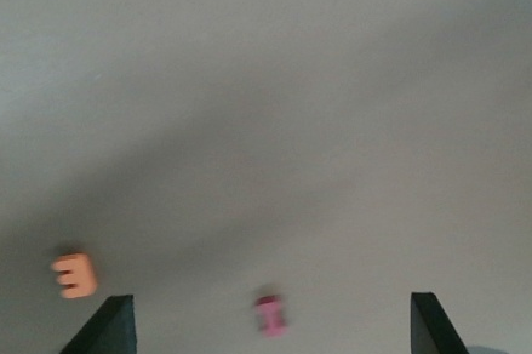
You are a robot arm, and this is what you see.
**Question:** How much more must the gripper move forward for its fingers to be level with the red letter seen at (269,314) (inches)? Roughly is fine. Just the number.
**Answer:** 7

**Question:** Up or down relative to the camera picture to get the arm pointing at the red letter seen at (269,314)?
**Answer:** down

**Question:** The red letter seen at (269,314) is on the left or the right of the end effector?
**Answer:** left

